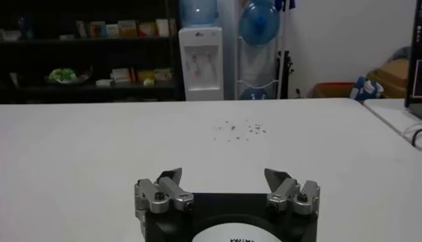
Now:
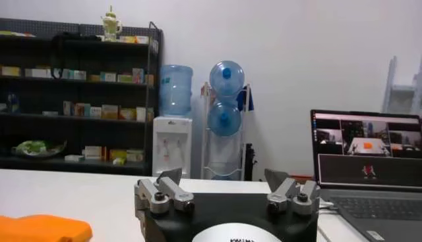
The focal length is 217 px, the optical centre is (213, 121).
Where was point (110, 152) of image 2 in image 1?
[138, 73]
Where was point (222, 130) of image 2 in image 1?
[256, 37]
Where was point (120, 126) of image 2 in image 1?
[143, 44]
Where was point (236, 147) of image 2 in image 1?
[269, 57]
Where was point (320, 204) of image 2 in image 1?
[420, 124]
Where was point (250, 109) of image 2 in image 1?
[291, 7]
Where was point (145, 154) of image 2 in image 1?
[173, 72]
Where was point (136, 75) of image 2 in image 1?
out of view
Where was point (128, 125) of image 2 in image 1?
[150, 42]
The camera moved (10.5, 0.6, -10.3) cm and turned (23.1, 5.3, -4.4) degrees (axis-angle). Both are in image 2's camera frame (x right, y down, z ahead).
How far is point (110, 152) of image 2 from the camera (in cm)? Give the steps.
Same point in image 1: (138, 73)
Lens distortion: small
With the camera's turn undone = (138, 73) rotated by (-23.1, -5.3, 4.4) degrees = (116, 155)
Disparity in x = 116 - 110 = 6 px, too small to triangulate
Depth ≈ 197.0 cm
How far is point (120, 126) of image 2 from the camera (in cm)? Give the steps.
Same point in image 1: (143, 44)
Lens distortion: small
With the camera's turn undone = (143, 44) rotated by (-23.1, -5.3, 4.4) degrees = (128, 128)
Disparity in x = 128 - 120 = 8 px, too small to triangulate
Depth ≈ 203.2 cm
